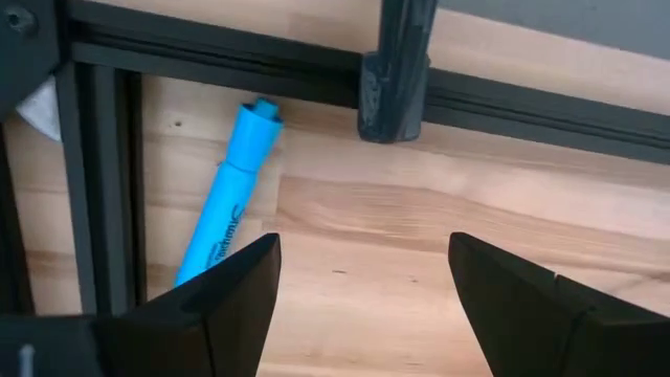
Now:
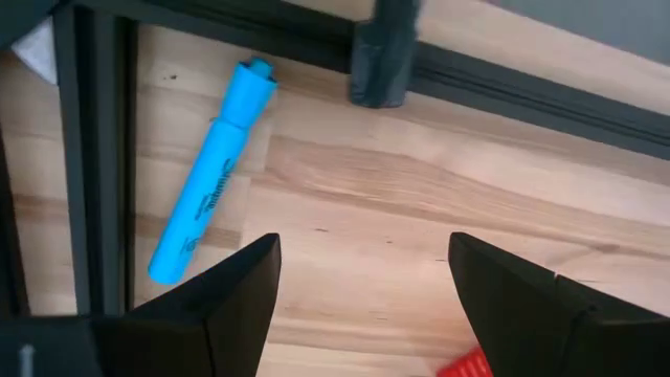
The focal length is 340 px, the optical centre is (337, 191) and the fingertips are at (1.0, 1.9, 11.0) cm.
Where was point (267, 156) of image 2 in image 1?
[279, 198]
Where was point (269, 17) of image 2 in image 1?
[271, 57]
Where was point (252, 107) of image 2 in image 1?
[258, 148]
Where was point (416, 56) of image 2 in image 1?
[428, 83]
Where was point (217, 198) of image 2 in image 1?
[227, 245]
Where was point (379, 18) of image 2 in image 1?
[386, 48]
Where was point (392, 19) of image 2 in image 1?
[399, 48]
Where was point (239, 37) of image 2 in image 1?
[240, 80]
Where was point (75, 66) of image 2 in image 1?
[77, 122]
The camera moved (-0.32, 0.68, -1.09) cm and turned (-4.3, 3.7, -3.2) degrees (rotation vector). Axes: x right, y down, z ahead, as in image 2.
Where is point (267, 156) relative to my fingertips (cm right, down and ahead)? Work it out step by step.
Same point in image 1: (279, 198)
Lens distortion: small
Corrected for the turn = (279, 198) rotated by (4.3, -3.7, 3.2) degrees = (256, 168)
Disparity in y = 168 - 156 = 12 px
Pixels from centre = 168 - 191 = -23 px
Depth = (focal length · move down - pixels from centre · move ahead) / disparity = (340 · 0.68 - (-23) · (-1.09)) / 12 = (231.2 - 25.07) / 12 = 206.13 / 12 = 17.2 cm
Right of the camera = (x - centre x) · depth / focal length = (267 - 337) · 17.2 / 340 = -3.5 cm
Down from the camera = (y - centre y) · depth / focal length = (156 - 191) · 17.2 / 340 = -1.8 cm
Offset = (right, down, depth) - fingertips = (-3.5, -1.8, 17.2) - (1.0, 1.9, 11.0) = (-4.5, -3.7, 6.2) cm
Between the fingers? no
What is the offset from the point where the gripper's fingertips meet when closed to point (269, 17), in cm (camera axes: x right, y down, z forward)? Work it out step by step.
Same point in image 1: (271, 57)
Lens distortion: small
Corrected for the turn = (271, 57) rotated by (4.3, -3.7, 3.2) degrees = (254, 20)
Disparity in x = 254 - 269 = -15 px
Pixels from centre = 254 - 337 = -83 px
Depth = (focal length · move right - pixels from centre · move ahead) / disparity = (340 · (-0.32) - (-83) · (-1.09)) / (-15) = (-108.8 - 90.47) / (-15) = -199.27 / (-15) = 13.3 cm
Right of the camera = (x - centre x) · depth / focal length = (269 - 337) · 13.3 / 340 = -2.7 cm
Down from the camera = (y - centre y) · depth / focal length = (17 - 191) · 13.3 / 340 = -6.8 cm
Offset = (right, down, depth) - fingertips = (-2.7, -6.8, 13.3) - (1.0, 1.9, 11.0) = (-3.7, -8.7, 2.3) cm
Between the fingers? no
